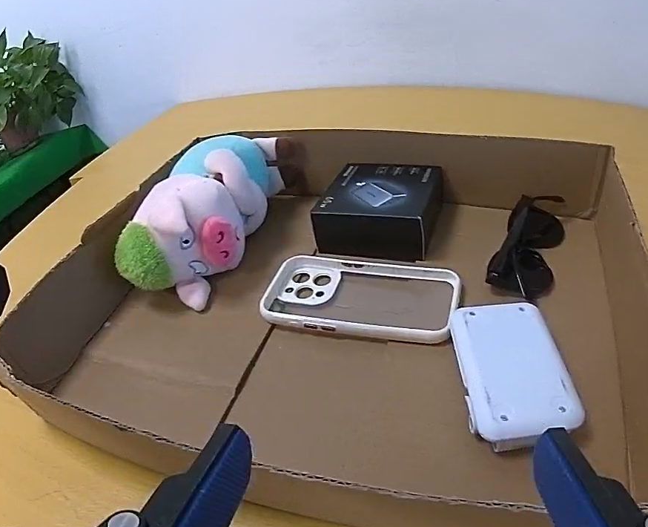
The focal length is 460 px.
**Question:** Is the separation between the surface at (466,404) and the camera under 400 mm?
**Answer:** Yes

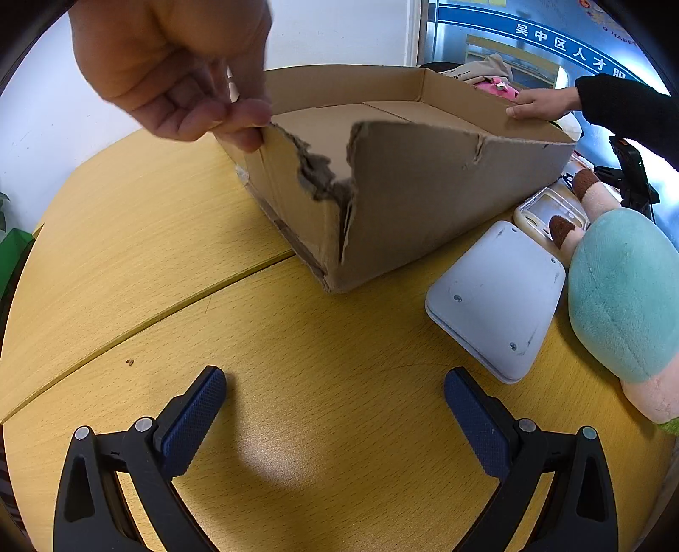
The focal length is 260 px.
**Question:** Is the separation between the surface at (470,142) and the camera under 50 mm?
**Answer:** No

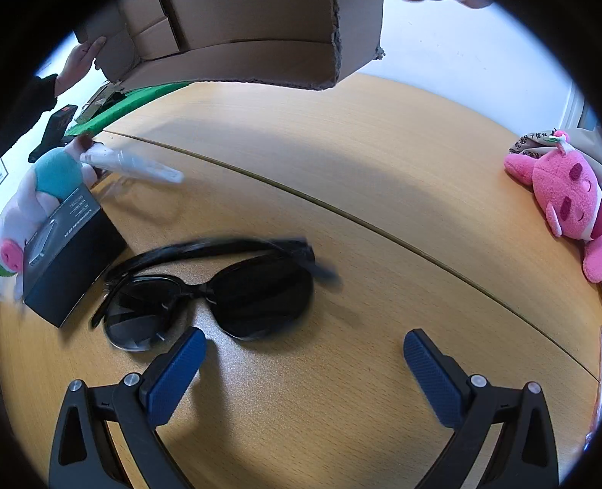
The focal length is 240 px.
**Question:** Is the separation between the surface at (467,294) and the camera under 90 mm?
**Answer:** No

